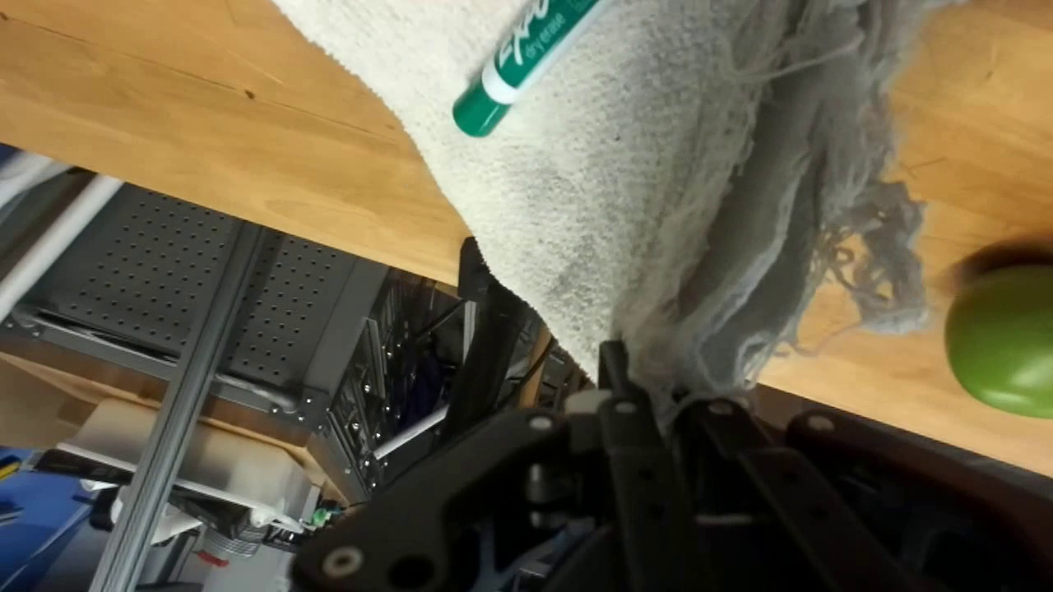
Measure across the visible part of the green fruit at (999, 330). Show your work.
Actual size: about 6.0 cm
Edge pixels: (999, 270), (999, 408)
Size in the image = 408 - 270 = 138 px
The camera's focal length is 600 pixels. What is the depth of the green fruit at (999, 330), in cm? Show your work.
Distance = focal length * actual size / size in the image = 600 * 6.0 / 138 = 26.1 cm
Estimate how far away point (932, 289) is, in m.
0.300
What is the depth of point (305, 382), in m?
1.006
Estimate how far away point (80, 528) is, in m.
1.950
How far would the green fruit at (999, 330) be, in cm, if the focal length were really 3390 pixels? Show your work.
Distance = focal length * actual size / size in the image = 3390 * 6.0 / 138 = 147.4 cm
